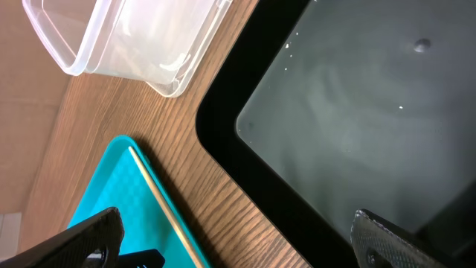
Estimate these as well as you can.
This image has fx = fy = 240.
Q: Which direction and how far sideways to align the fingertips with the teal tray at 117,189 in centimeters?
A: Left by 16.1 cm
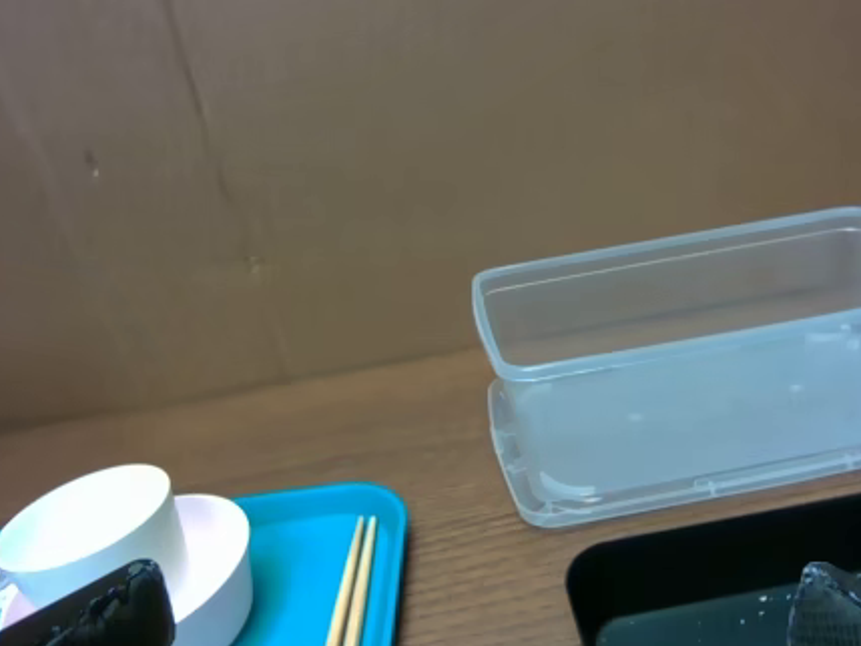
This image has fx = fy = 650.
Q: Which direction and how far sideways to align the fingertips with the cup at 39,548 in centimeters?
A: Left by 20.7 cm
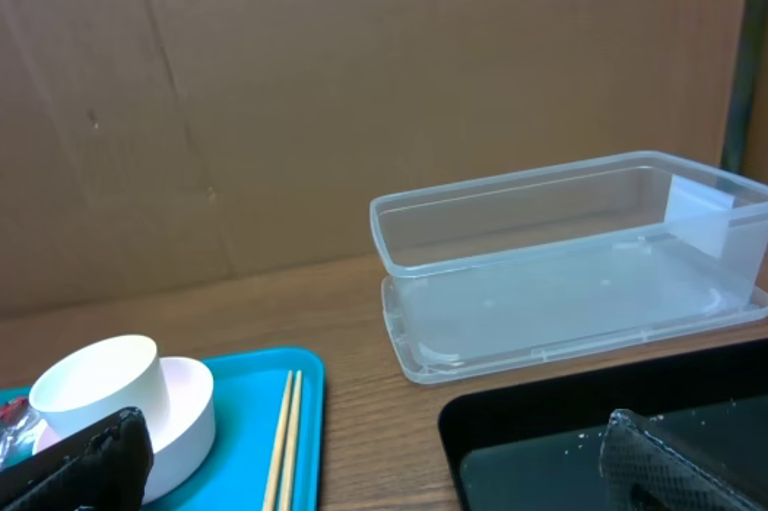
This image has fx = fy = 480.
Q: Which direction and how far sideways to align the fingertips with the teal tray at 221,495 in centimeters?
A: Left by 10.3 cm
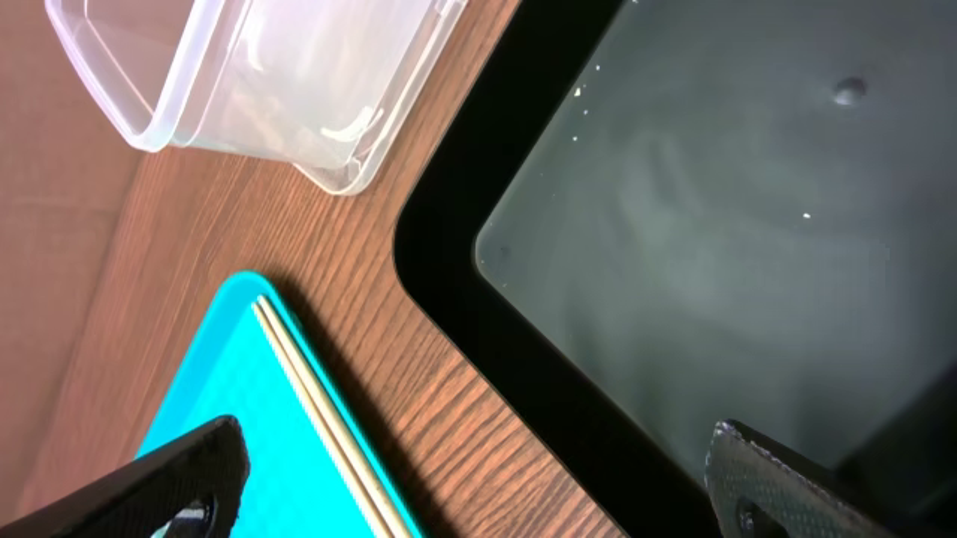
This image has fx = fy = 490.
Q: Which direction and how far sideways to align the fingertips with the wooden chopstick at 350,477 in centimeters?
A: Left by 6.3 cm
